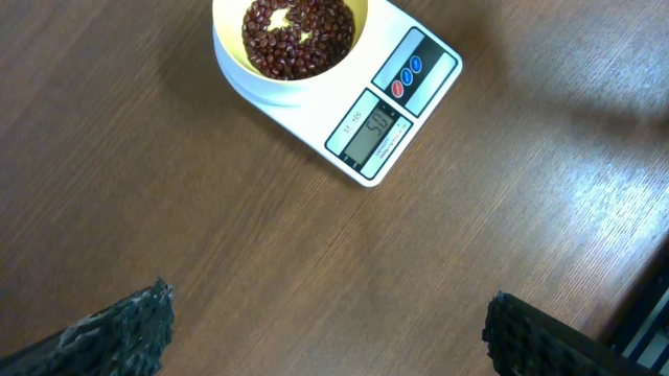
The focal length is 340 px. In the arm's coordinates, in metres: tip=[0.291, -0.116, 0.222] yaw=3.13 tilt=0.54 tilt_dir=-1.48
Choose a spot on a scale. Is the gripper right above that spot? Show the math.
Scale: at (359, 115)
Spot straight below the gripper: (348, 242)
Gap right in the picture: about 0.009 m
Gap up in the picture: about 0.117 m
Picture right, in the arm's axes = (cos(yaw), sin(yaw)) = (cos(3.13), sin(3.13)) = (-1.000, 0.012)
Picture up, in the arm's axes = (-sin(yaw), cos(yaw)) = (-0.012, -1.000)
Move = gap right * picture right + gap up * picture up = 0.009 * (-1.000, 0.012) + 0.117 * (-0.012, -1.000) = (-0.010, -0.117) m
Target = tip + move = (0.291, -0.116) + (-0.010, -0.117) = (0.281, -0.233) m
Length of the move = sqrt((-0.010)^2 + (-0.117)^2) = 0.117 m
Lined up (within 0.02 m)? 0.117 >= 0.02, so no
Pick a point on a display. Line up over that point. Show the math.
Display: at (374, 128)
Spot straight below the gripper: (348, 242)
Gap right in the picture: about 0.023 m
Gap up in the picture: about 0.105 m
Picture right, in the arm's axes = (cos(yaw), sin(yaw)) = (cos(3.13), sin(3.13)) = (-1.000, 0.012)
Picture up, in the arm's axes = (-sin(yaw), cos(yaw)) = (-0.012, -1.000)
Move = gap right * picture right + gap up * picture up = 0.023 * (-1.000, 0.012) + 0.105 * (-0.012, -1.000) = (-0.024, -0.105) m
Target = tip + move = (0.291, -0.116) + (-0.024, -0.105) = (0.267, -0.221) m
Length of the move = sqrt((-0.024)^2 + (-0.105)^2) = 0.108 m
Lined up already (within 0.02 m)? 0.108 >= 0.02, so no
